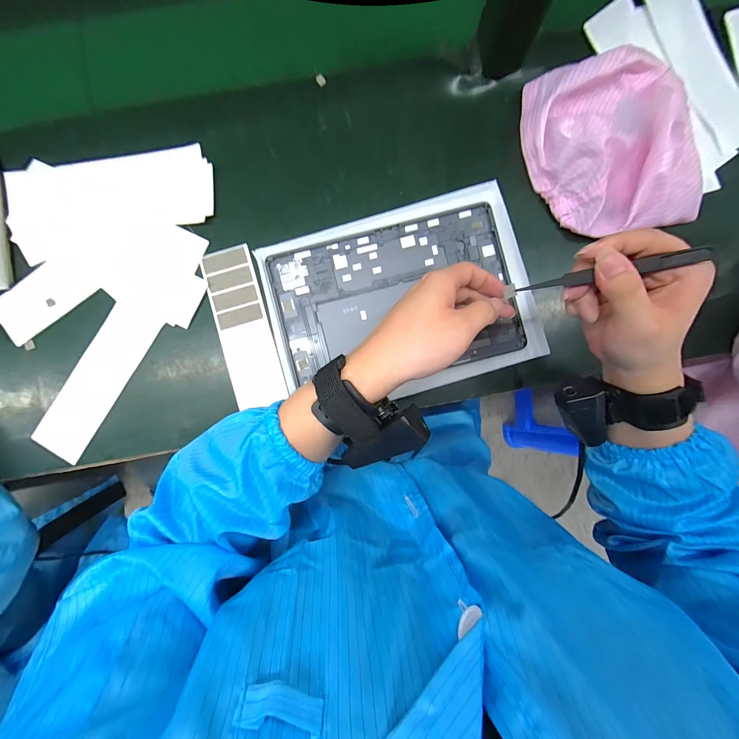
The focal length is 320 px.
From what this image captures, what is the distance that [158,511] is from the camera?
24.0cm

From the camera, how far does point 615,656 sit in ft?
0.559

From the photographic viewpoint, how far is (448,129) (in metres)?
0.364

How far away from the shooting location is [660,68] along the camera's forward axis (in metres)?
0.357

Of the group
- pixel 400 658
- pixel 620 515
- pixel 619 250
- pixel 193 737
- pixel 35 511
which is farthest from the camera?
pixel 35 511

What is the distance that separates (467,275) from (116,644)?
330 mm

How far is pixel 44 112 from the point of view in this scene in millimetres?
382

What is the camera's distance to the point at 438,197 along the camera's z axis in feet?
1.192

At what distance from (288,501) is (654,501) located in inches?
12.94

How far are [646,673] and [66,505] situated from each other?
0.769m

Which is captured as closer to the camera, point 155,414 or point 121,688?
point 121,688

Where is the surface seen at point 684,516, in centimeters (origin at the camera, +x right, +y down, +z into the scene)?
(27.2, 12.7, 27.9)

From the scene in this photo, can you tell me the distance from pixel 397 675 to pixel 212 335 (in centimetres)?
33.4

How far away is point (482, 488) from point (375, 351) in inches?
7.50

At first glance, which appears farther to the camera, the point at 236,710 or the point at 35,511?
the point at 35,511

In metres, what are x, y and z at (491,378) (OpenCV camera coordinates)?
(0.134, 0.010, 0.356)

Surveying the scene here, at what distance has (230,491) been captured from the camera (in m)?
0.226

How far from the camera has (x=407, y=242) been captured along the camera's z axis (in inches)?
14.25

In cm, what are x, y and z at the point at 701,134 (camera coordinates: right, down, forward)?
(37.6, -26.7, 36.6)

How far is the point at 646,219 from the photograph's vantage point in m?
0.337

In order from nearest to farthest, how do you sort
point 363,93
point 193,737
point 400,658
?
point 193,737, point 400,658, point 363,93

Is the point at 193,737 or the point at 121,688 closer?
the point at 193,737

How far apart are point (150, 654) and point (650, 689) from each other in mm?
267
